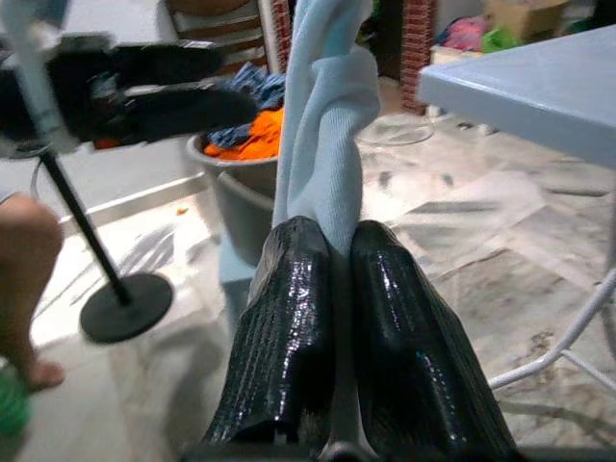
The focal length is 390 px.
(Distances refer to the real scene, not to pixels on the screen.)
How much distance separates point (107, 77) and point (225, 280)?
774 millimetres

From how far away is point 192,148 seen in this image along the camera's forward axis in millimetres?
883

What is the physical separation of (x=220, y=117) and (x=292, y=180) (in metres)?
0.146

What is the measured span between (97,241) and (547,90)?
1.178 metres

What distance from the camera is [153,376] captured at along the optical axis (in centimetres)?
105.5

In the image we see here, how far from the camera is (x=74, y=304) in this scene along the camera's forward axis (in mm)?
1336

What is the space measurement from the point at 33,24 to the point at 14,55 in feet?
0.051

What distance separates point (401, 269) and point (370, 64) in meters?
0.058

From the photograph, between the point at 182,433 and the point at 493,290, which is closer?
the point at 182,433

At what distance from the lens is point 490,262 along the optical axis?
1.282 metres

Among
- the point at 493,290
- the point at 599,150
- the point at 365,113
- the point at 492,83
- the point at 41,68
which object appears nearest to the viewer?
the point at 365,113

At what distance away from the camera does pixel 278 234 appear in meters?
0.084

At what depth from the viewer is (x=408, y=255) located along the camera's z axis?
0.240 feet

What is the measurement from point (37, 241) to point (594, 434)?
1.280m

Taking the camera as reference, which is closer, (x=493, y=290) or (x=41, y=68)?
(x=41, y=68)

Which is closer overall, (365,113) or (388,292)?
(388,292)

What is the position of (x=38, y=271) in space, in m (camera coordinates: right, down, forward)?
(-0.620, 0.103, 0.906)

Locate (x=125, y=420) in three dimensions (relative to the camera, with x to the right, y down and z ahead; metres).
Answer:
(-0.445, 0.474, 0.962)

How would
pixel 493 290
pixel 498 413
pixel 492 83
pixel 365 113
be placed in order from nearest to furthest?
pixel 498 413 → pixel 365 113 → pixel 492 83 → pixel 493 290

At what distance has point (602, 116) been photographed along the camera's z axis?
1.289ft

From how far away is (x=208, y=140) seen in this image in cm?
92.8

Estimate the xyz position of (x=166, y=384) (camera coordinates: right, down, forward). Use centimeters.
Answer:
(-37.0, 41.4, 103.0)

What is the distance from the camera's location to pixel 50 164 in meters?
1.022
